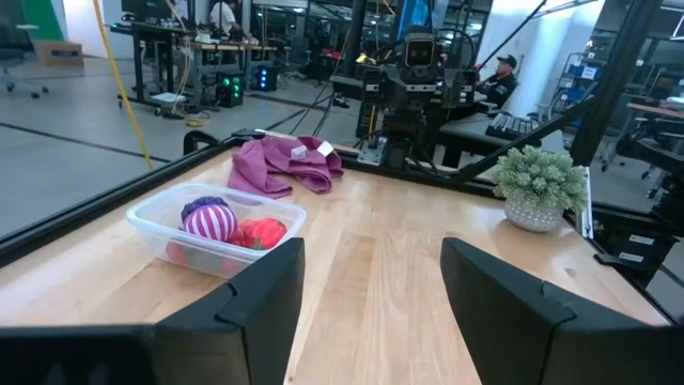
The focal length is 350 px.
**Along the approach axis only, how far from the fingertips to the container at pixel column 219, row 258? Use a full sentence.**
Measured along the approach axis, the fingertips are short of the container at pixel column 219, row 258 by 20.6 cm.

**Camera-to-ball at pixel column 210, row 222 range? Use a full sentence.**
From the viewpoint of this photo, the ball at pixel column 210, row 222 is 35.7 cm away.

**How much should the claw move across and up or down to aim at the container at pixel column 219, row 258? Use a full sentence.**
In the wrist camera view, aligning the jaws with the container at pixel column 219, row 258 takes a move of 13.6 cm to the left and 12.1 cm down.

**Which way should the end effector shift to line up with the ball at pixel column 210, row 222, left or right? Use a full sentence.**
Relative to the gripper, the ball at pixel column 210, row 222 is on the left.

